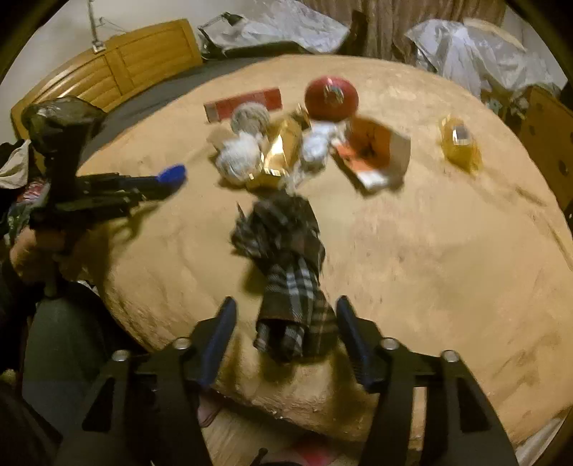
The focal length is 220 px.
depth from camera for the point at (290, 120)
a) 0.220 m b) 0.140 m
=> a
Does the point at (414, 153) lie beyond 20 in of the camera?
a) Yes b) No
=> b
